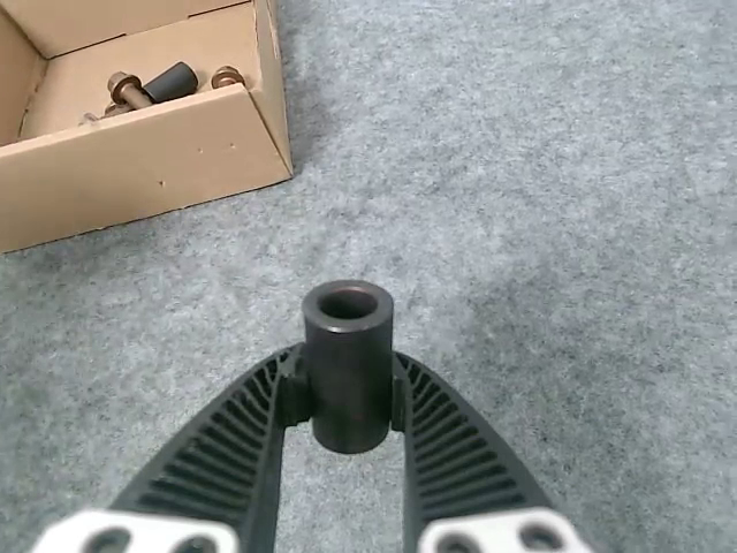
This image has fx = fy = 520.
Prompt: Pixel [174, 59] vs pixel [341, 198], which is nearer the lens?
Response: Going with pixel [341, 198].

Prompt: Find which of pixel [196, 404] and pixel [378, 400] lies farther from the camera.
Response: I'd go with pixel [196, 404].

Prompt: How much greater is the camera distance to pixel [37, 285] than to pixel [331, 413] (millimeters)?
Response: Looks like 173 mm.

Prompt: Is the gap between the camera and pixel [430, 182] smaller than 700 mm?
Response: Yes

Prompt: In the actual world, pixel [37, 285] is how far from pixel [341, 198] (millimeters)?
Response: Somewhere around 180 mm.

